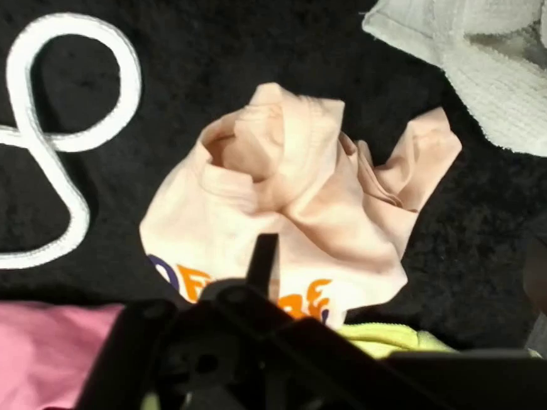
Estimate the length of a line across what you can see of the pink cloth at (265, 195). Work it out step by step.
Actual size ≈ 17.1 cm
Edge pixels: (165, 178), (414, 222)
Size in pixels = √((414 - 165)² + (222 - 178)²) = 253 px
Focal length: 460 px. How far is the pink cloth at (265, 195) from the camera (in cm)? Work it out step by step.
Distance from the camera = focal length · actual size / size in pixels = 460 · 17.1 / 253 = 31.1 cm
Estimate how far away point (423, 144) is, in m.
0.330
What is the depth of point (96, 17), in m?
0.313
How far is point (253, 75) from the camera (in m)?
0.325
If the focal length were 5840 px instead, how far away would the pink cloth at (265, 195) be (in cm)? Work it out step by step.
Distance from the camera = focal length · actual size / size in pixels = 5840 · 17.1 / 253 = 394.7 cm
